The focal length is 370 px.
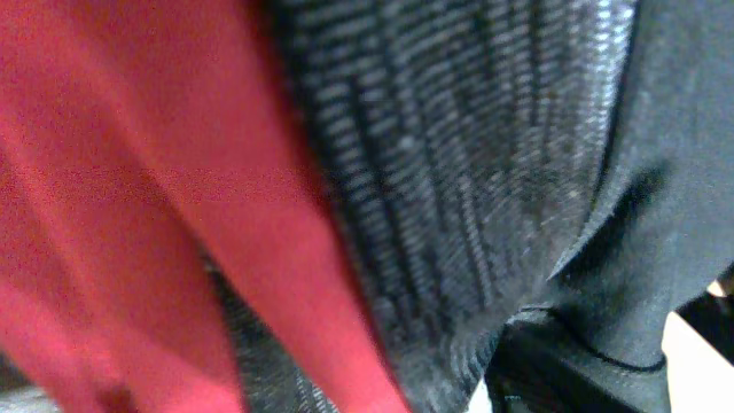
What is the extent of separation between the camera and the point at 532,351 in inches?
2.82

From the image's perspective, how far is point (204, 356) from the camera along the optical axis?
0.063 meters

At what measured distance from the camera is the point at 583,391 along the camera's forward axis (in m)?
0.059
